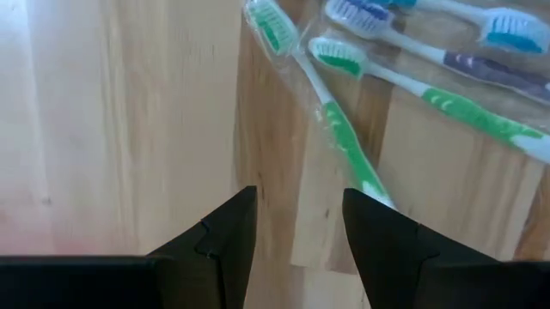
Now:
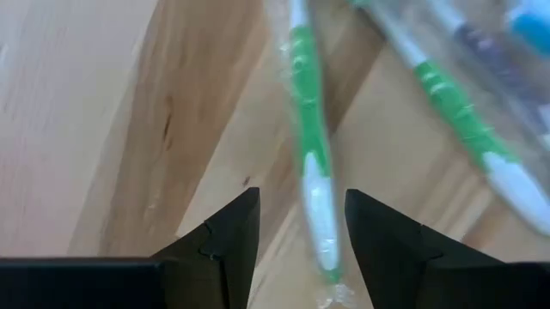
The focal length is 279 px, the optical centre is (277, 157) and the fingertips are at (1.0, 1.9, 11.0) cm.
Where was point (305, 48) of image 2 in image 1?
[336, 114]
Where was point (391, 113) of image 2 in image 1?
[418, 134]
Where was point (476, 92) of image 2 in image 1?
[482, 95]
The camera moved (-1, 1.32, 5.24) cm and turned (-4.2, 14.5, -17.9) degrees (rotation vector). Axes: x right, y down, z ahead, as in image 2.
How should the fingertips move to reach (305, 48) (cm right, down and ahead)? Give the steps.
In image 1: (336, 114)
Lens distortion: small
Corrected for the turn = (336, 114) rotated by (4.2, -14.5, 17.9) degrees = (279, 104)
Disparity in y = 104 - 48 = 56 px
Pixels from centre = 104 - 157 = -53 px
Depth = (focal length × move down - pixels from centre × move ahead) / disparity = (279 × 1.32 - (-53) × 5.24) / 56 = (368.28 - (-277.72)) / 56 = 646 / 56 = 11.5 cm
Right of the camera = (x - centre x) × depth / focal length = (305 - 277) × 11.5 / 279 = 1.2 cm
Down from the camera = (y - centre y) × depth / focal length = (48 - 157) × 11.5 / 279 = -4.5 cm
From the fingertips = (right, down, depth) - fingertips = (1.2, -4.5, 11.5) - (1.0, 1.9, 11.0) = (0.2, -6.4, 0.5) cm
Would the fingertips close on that exact spot? no
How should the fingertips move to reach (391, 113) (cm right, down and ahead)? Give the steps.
In image 1: (418, 134)
Lens distortion: small
Corrected for the turn = (418, 134) rotated by (4.2, -14.5, 17.9) degrees = (342, 147)
Disparity in x = 342 - 391 = -49 px
Pixels from centre = 342 - 277 = 65 px
Depth = (focal length × move right - pixels from centre × move ahead) / disparity = (279 × (-1) - 65 × 5.24) / (-49) = (-279 - 340.6) / (-49) = -619.6 / (-49) = 12.6 cm
Right of the camera = (x - centre x) × depth / focal length = (391 - 277) × 12.6 / 279 = 5.1 cm
Down from the camera = (y - centre y) × depth / focal length = (113 - 157) × 12.6 / 279 = -2.0 cm
From the fingertips = (right, down, depth) - fingertips = (5.1, -2.0, 12.6) - (1.0, 1.9, 11.0) = (4.1, -3.9, 1.6) cm
Would the fingertips close on that exact spot? no
